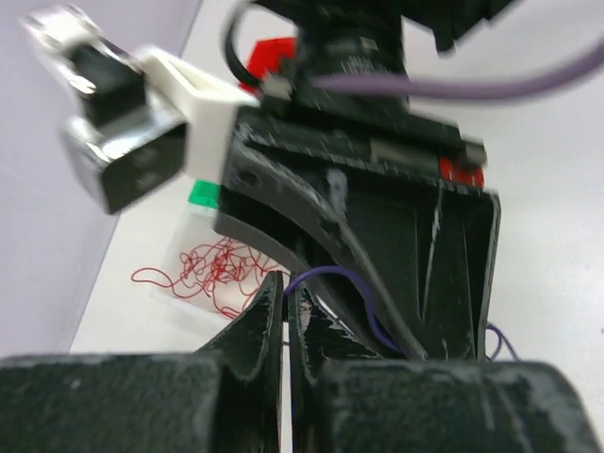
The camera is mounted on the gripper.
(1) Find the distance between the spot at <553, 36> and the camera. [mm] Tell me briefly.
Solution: Seen from the camera, the spot at <553, 36> lies at a depth of 440 mm.
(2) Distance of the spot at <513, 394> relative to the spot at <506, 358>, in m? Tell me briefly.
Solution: The Euclidean distance from the spot at <506, 358> to the spot at <513, 394> measures 0.373 m.
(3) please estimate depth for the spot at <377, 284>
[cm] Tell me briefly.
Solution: The distance between the lens and the spot at <377, 284> is 14.0 cm.
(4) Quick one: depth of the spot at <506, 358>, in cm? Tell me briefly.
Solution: Measured from the camera, the spot at <506, 358> is 35.4 cm away.
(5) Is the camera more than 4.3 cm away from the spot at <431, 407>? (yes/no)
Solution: no
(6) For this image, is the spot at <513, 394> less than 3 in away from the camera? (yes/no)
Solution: yes
